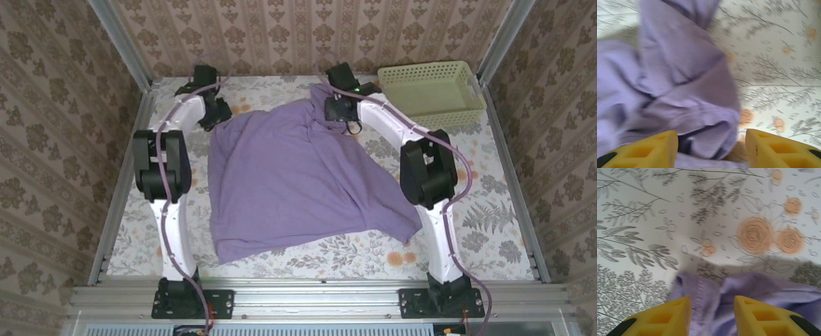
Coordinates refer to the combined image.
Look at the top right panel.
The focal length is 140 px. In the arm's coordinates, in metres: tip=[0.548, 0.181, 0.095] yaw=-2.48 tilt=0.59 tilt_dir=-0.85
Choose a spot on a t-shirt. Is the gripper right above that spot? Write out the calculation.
T-shirt: at (677, 69)
Going straight down, the gripper lands at: (713, 124)
Offset right in the image ≈ -0.036 m
Offset up in the image ≈ 0.058 m
Image right, in the arm's axes = (cos(yaw), sin(yaw)) = (cos(-2.48), sin(-2.48)) = (-0.789, -0.614)
Image up, in the arm's axes = (-sin(yaw), cos(yaw)) = (0.614, -0.789)
Move = offset right × image right + offset up × image up = -0.036 × (-0.789, -0.614) + 0.058 × (0.614, -0.789) = (0.064, -0.024) m
Target = tip + move = (0.548, 0.181) + (0.064, -0.024) = (0.612, 0.157) m
Distance to move = √(0.064² + (-0.024)²) = 0.068 m
Lined up (within 0.02 m)? 0.068 ≥ 0.02, so no
